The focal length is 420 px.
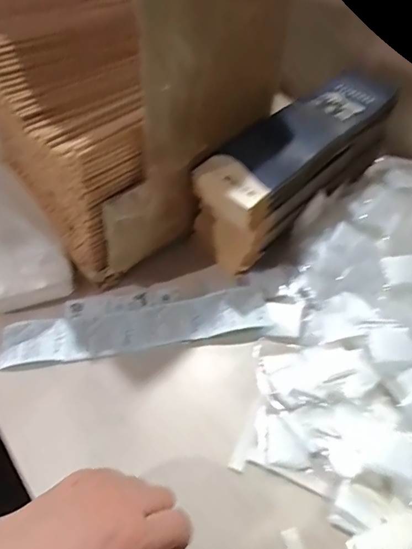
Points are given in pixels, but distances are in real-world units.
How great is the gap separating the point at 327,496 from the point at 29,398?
0.949 feet

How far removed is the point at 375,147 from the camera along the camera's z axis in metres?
0.55

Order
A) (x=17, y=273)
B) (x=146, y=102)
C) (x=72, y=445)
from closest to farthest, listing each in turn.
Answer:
(x=146, y=102) → (x=72, y=445) → (x=17, y=273)

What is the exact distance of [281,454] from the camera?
37.1 centimetres

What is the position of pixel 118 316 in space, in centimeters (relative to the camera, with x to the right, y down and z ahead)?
(-9.7, 4.7, 46.5)

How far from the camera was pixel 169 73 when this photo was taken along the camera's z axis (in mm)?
338

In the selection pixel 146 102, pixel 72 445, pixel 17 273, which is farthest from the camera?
pixel 17 273

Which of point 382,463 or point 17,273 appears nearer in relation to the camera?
point 382,463

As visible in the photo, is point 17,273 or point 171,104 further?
point 17,273

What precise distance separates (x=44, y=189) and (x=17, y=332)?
0.15 metres

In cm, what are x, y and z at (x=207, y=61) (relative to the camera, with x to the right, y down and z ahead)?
(0.2, -18.4, 36.4)

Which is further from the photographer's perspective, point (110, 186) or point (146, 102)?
point (110, 186)

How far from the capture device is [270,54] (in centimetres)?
42.0

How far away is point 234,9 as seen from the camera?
0.35 meters

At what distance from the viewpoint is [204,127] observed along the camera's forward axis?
408 millimetres

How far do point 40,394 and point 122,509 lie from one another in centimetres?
17.4

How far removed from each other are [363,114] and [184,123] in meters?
0.22

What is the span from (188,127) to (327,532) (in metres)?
0.37

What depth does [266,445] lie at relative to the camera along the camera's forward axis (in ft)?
1.23

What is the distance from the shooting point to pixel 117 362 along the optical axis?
1.419ft

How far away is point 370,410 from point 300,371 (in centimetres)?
7.1

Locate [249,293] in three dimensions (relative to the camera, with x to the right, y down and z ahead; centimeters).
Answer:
(4.8, 2.1, 46.8)

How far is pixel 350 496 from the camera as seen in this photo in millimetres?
349
